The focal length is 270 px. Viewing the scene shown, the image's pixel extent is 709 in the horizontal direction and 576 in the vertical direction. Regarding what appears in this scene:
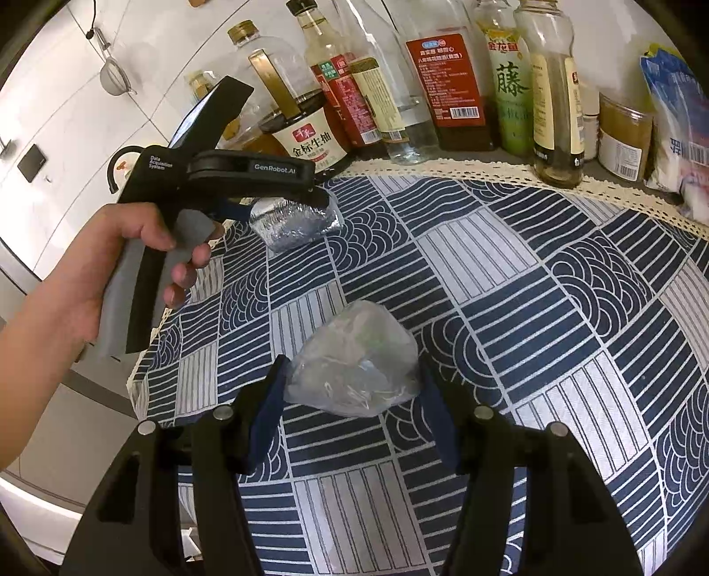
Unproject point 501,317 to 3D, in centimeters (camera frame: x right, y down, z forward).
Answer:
(9.7, 1.5, 15.6)

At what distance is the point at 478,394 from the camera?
13.7 centimetres

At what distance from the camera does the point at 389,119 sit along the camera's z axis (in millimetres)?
241

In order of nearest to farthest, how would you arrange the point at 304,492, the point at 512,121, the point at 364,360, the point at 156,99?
the point at 364,360, the point at 304,492, the point at 512,121, the point at 156,99

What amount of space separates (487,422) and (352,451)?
110 millimetres

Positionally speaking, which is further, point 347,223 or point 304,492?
point 347,223

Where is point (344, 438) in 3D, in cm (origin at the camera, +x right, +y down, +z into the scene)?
(-0.4, 9.2, 15.6)

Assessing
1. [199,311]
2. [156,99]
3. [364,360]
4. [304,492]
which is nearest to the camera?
[364,360]

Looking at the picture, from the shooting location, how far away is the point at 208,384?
23.2cm

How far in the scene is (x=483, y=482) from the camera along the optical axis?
45mm

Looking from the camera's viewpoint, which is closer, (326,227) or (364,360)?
(364,360)

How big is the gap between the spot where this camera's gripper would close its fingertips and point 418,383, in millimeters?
35

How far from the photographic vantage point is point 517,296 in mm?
157

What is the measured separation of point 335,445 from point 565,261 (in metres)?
0.20

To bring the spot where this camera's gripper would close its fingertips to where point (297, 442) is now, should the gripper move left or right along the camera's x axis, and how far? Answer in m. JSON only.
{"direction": "left", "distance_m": 0.038}

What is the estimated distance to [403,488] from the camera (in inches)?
4.89

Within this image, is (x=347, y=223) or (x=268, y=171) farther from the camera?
(x=347, y=223)

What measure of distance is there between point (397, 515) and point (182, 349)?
29.4cm

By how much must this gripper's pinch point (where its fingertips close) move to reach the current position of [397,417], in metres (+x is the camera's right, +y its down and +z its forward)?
(0.027, 0.038, 0.022)

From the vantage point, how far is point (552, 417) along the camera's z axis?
10.9 centimetres

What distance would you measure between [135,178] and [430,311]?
0.20 metres

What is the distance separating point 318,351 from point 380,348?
0.080ft

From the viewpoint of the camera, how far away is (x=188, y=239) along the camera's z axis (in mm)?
166

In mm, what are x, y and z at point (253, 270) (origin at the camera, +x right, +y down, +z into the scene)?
(-113, -27, 301)

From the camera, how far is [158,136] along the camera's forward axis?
1.978 ft

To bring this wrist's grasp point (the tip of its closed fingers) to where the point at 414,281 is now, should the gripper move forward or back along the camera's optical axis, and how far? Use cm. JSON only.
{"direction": "forward", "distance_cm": 7.1}

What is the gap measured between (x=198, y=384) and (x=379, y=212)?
25.5 cm
